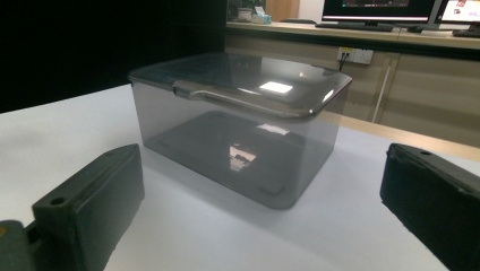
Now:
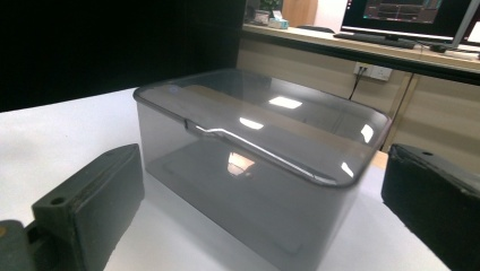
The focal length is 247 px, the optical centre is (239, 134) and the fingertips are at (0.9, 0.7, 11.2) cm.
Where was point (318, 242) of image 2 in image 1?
[293, 175]
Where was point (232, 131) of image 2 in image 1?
[215, 91]
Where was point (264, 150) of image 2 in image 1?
[242, 102]
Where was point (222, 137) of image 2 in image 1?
[206, 96]
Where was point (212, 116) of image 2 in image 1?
[197, 82]
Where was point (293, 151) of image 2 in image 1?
[266, 99]
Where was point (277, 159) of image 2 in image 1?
[253, 106]
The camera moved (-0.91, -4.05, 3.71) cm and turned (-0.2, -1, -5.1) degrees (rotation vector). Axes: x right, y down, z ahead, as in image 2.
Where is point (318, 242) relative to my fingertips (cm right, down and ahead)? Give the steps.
Match in image 1: (293, 175)
Lens distortion: small
With the camera's turn undone = (293, 175) rotated by (0.2, 1, 5.1) degrees = (294, 179)
Disparity in y = 179 − 242 = -63 px
Pixels from centre = 179 − 134 = 45 px
Depth = (focal length × move down − pixels from centre × move ahead) / disparity = (247 × (-4.05) − 45 × 3.71) / (-63) = (-1000.35 − 166.95) / (-63) = -1167.3 / (-63) = 18.5 cm
Right of the camera = (x − centre x) × depth / focal length = (318 − 239) × 18.5 / 247 = 5.9 cm
Down from the camera = (y − centre y) × depth / focal length = (242 − 134) × 18.5 / 247 = 8.1 cm
From the fingertips = (right, down, depth) − fingertips = (5.9, 8.1, 18.5) − (0.9, 0.7, 11.2) = (5.0, 7.4, 7.3) cm
Would the fingertips close on that exact spot? no
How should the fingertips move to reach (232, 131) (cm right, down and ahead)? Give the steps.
Match in image 1: (215, 91)
Lens distortion: small
With the camera's turn undone = (215, 91) rotated by (0.2, 1, 5.1) degrees = (223, 88)
Disparity in y = 88 − 131 = -43 px
Pixels from centre = 88 − 134 = -46 px
Depth = (focal length × move down − pixels from centre × move ahead) / disparity = (247 × (-4.05) − (-46) × 3.71) / (-43) = (-1000.35 − (-170.66)) / (-43) = -829.69 / (-43) = 19.3 cm
Right of the camera = (x − centre x) × depth / focal length = (232 − 239) × 19.3 / 247 = -0.5 cm
Down from the camera = (y − centre y) × depth / focal length = (131 − 134) × 19.3 / 247 = -0.2 cm
From the fingertips = (right, down, depth) − fingertips = (-0.5, -0.2, 19.3) − (0.9, 0.7, 11.2) = (-1.4, -0.9, 8.1) cm
Would the fingertips close on that exact spot? no
